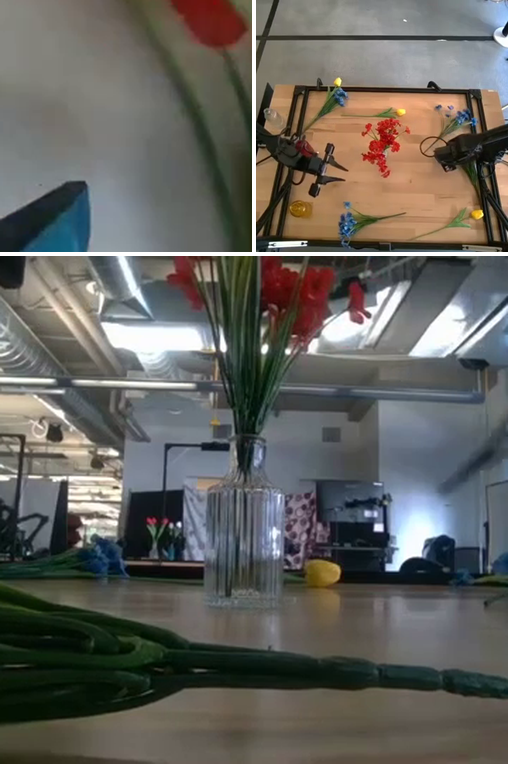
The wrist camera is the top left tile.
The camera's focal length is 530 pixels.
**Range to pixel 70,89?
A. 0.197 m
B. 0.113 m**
B

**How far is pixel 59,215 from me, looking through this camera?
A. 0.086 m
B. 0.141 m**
A

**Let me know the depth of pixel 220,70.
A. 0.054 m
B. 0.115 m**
B

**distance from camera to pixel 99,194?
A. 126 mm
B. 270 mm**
A

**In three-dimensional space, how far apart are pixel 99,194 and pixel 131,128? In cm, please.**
1.9 cm

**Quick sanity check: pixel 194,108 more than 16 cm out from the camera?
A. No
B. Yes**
A

